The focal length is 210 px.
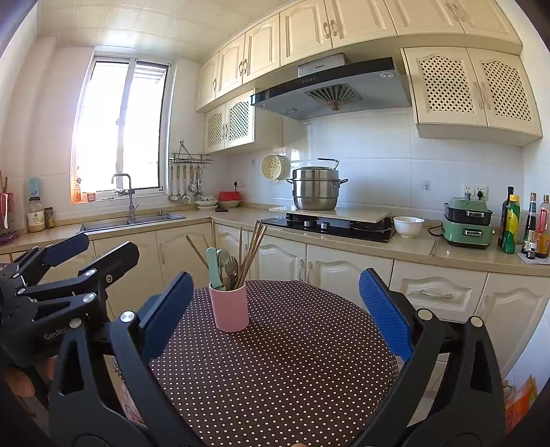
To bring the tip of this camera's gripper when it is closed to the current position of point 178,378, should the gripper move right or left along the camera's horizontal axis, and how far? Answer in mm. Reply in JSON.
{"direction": "left", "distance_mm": 172}

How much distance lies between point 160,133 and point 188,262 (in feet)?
4.04

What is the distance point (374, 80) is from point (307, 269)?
0.97 meters

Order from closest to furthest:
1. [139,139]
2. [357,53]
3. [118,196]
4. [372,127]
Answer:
[357,53], [372,127], [118,196], [139,139]

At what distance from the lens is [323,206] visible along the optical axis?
117.2cm

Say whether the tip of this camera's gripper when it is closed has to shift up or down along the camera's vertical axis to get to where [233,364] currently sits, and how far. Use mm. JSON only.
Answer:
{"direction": "down", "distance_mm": 245}

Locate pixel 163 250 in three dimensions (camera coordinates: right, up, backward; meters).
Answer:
(-0.730, -0.251, -1.209)

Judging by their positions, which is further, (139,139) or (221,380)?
(139,139)

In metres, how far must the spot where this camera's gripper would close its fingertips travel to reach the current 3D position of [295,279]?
0.96

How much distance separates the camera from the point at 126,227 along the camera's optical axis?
1062mm

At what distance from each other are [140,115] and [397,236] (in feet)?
7.18

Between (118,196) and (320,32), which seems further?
(118,196)

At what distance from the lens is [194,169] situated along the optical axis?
1.92 metres

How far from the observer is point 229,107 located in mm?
1662

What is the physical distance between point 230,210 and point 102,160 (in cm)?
126.1

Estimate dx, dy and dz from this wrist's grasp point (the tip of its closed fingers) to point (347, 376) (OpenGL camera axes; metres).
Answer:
(0.121, -0.247, -0.138)

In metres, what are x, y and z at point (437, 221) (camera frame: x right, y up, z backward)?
(0.944, -0.059, -0.984)

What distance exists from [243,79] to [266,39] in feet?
1.20

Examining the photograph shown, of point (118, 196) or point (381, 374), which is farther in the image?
point (118, 196)

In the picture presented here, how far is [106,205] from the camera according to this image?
130.1 centimetres

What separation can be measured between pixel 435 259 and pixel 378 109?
3.359 ft

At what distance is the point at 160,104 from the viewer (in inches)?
65.00

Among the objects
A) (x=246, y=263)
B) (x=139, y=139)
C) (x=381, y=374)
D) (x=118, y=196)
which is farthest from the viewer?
(x=139, y=139)

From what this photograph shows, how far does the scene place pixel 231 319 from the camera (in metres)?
0.41

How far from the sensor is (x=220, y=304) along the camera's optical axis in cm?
40.5

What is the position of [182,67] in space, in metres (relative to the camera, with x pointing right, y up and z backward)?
(-0.962, 1.473, -1.634)

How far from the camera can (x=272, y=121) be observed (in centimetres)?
159.7
